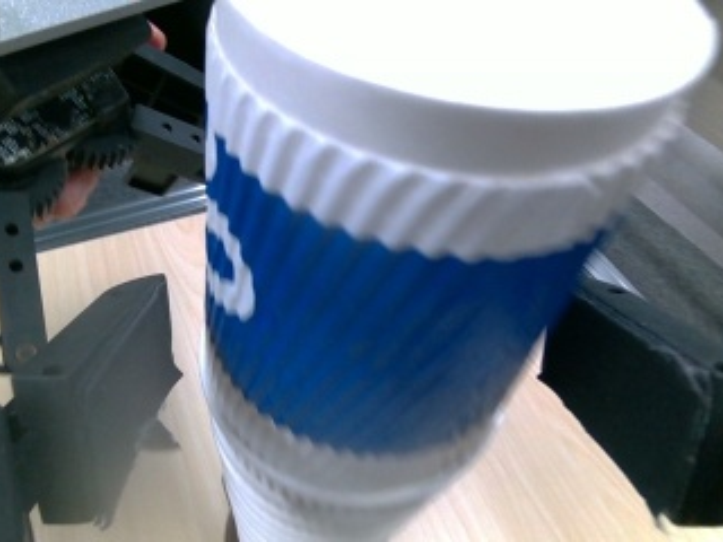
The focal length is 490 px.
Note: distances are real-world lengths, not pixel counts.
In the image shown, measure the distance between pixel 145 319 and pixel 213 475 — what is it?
1.110 ft

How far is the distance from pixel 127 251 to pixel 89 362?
0.462m

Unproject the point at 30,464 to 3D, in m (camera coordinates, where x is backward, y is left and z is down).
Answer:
(-0.060, 0.043, 0.025)

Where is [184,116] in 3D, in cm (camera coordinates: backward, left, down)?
(-17.8, 6.7, -5.8)

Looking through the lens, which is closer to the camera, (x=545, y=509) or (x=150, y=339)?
(x=150, y=339)

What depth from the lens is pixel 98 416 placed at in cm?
6.2

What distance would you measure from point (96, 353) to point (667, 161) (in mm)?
2055

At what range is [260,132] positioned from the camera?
0.201 feet

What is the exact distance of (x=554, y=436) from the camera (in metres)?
0.429

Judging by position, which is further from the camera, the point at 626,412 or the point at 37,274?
the point at 37,274

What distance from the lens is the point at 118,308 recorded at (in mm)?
73

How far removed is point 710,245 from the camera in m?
1.568

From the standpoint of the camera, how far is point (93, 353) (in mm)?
63

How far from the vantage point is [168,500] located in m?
0.350

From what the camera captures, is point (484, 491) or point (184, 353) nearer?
point (484, 491)

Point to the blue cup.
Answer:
(378, 328)

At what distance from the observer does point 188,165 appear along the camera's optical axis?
6.58 inches
